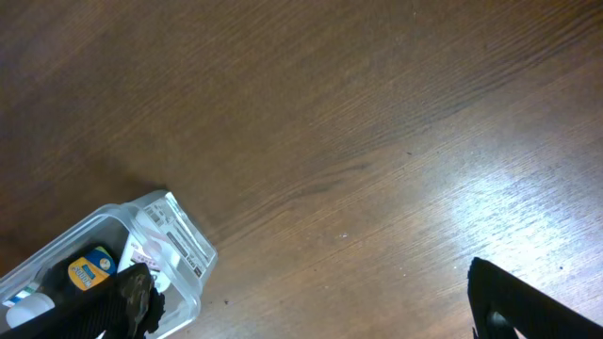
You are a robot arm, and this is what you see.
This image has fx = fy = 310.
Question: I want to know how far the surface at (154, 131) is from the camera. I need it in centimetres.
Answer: About 34.7 cm.

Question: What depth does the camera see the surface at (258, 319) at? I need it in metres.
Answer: About 0.393 m.

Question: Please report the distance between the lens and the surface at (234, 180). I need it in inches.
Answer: About 13.9 in.

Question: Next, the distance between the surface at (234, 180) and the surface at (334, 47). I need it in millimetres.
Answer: About 181 mm.

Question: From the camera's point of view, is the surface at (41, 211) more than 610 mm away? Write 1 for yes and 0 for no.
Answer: 0

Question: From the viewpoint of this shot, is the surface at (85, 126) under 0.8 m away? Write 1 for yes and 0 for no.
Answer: 1

